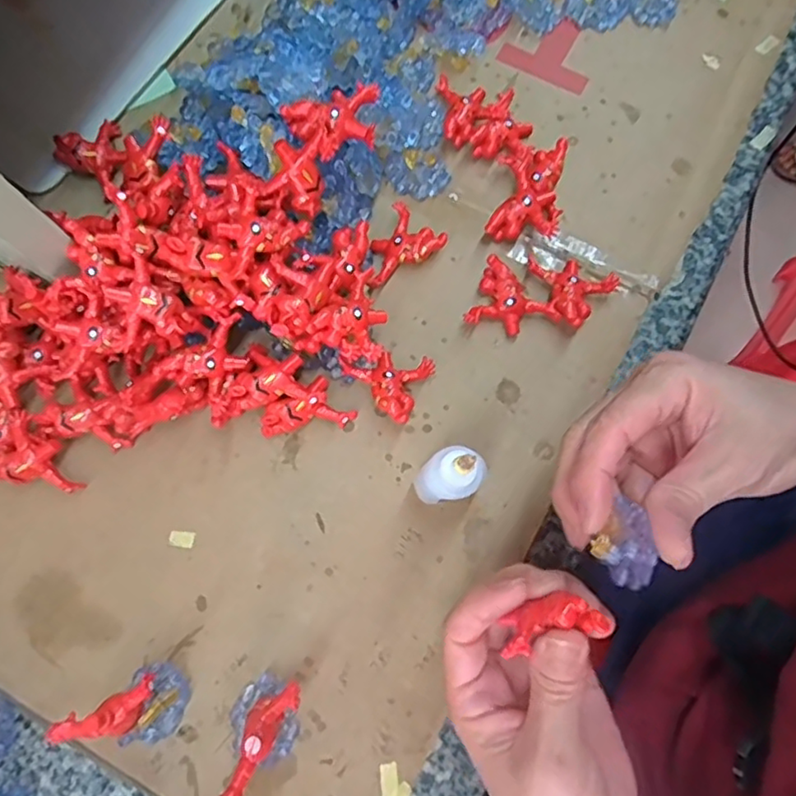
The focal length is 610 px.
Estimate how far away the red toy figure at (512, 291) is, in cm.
33.2
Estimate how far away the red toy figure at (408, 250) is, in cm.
34.0
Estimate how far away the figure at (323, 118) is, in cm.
30.3
